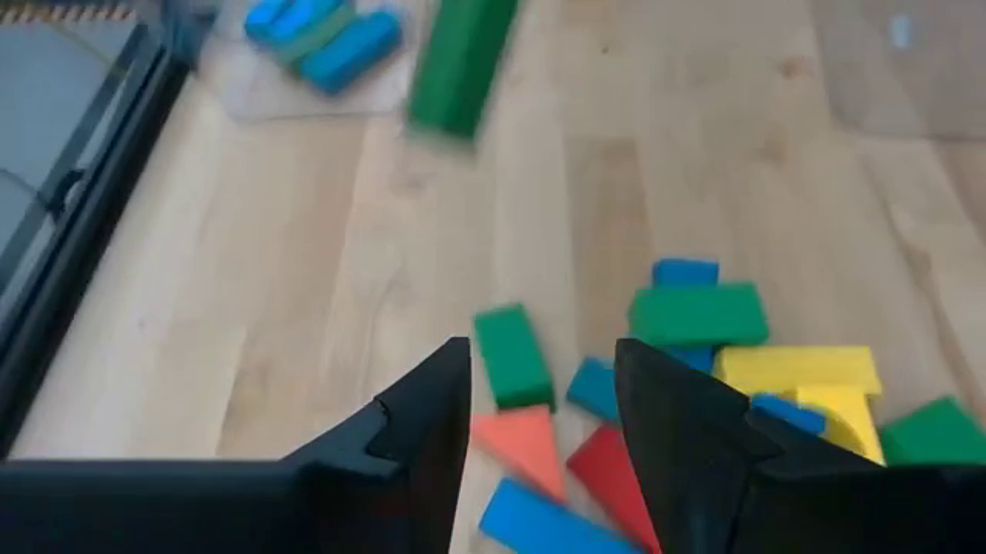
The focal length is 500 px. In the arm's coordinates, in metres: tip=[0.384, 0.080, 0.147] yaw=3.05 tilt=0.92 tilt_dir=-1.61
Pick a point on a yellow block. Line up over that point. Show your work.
Yellow block: pixel (755, 368)
Going straight down, the gripper lands at: (540, 479)
Offset right in the image ~ 0.107 m
Offset up in the image ~ 0.052 m
Image right, in the arm's axes = (cos(yaw), sin(yaw)) = (cos(3.05), sin(3.05)) = (-0.996, 0.091)
Image up, in the arm's axes = (-sin(yaw), cos(yaw)) = (-0.091, -0.996)
Move = offset right * image right + offset up * image up = 0.107 * (-0.996, 0.091) + 0.052 * (-0.091, -0.996) = (-0.111, -0.042) m
Target = tip + move = (0.384, 0.080) + (-0.111, -0.042) = (0.273, 0.038) m
Distance to move = sqrt((-0.111)**2 + (-0.042)**2) = 0.119 m
Lined up to begin with (within 0.02 m)? 0.119 >= 0.02, so no
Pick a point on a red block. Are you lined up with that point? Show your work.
Red block: pixel (601, 467)
Going straight down, the gripper lands at: (540, 479)
Offset right in the image ~ 0.029 m
Offset up in the image ~ 0.010 m
Image right, in the arm's axes = (cos(yaw), sin(yaw)) = (cos(3.05), sin(3.05)) = (-0.996, 0.091)
Image up, in the arm's axes = (-sin(yaw), cos(yaw)) = (-0.091, -0.996)
Move = offset right * image right + offset up * image up = 0.029 * (-0.996, 0.091) + 0.010 * (-0.091, -0.996) = (-0.030, -0.007) m
Target = tip + move = (0.384, 0.080) + (-0.030, -0.007) = (0.354, 0.073) m
Distance to move = sqrt((-0.030)**2 + (-0.007)**2) = 0.031 m
Lined up (within 0.02 m)? 0.031 >= 0.02, so no
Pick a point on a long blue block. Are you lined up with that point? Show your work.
Long blue block: pixel (529, 522)
Going straight down, the gripper lands at: (540, 479)
Offset right in the image ~ -0.006 m
Offset up in the image ~ -0.015 m
Image right, in the arm's axes = (cos(yaw), sin(yaw)) = (cos(3.05), sin(3.05)) = (-0.996, 0.091)
Image up, in the arm's axes = (-sin(yaw), cos(yaw)) = (-0.091, -0.996)
Move = offset right * image right + offset up * image up = -0.006 * (-0.996, 0.091) + (-0.015) * (-0.091, -0.996) = (0.007, 0.014) m
Target = tip + move = (0.384, 0.080) + (0.007, 0.014) = (0.391, 0.094) m
Distance to move = sqrt(0.007**2 + 0.014**2) = 0.016 m
Lined up (within 0.02 m)? 0.016 < 0.02, so yes
